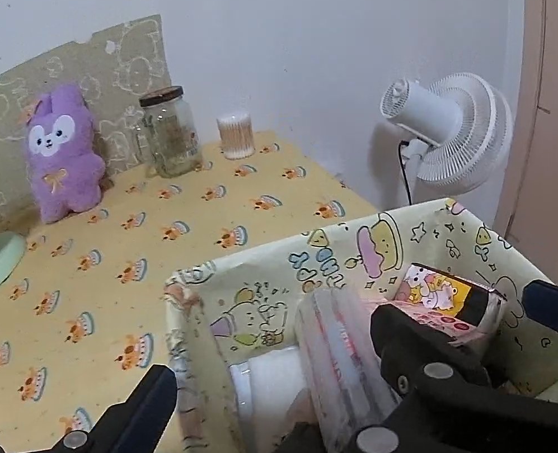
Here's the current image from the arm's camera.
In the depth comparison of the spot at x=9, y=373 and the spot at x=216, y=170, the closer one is the spot at x=9, y=373.
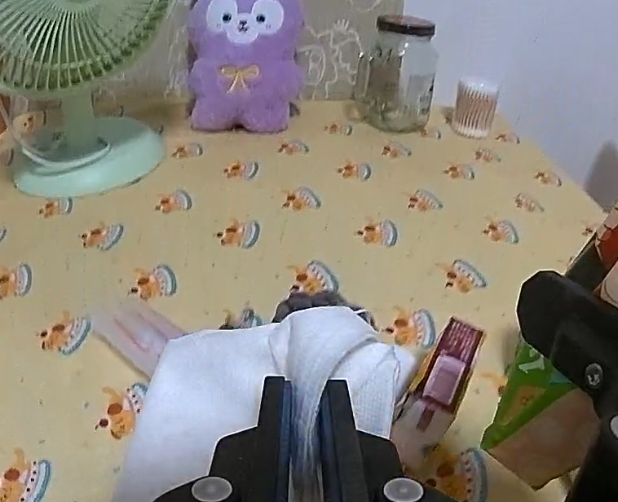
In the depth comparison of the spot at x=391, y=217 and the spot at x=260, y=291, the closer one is the spot at x=260, y=291.
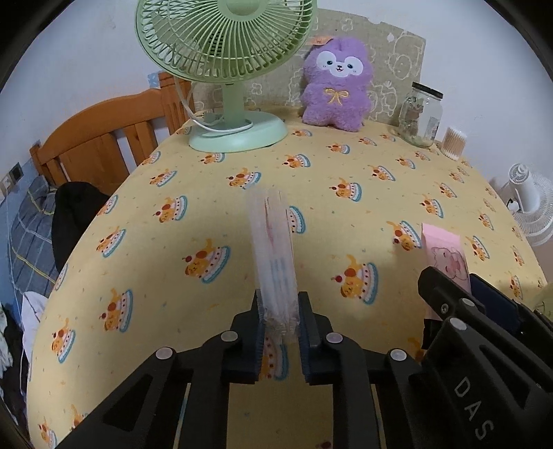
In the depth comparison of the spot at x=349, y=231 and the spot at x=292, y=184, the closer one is the spot at x=349, y=231.
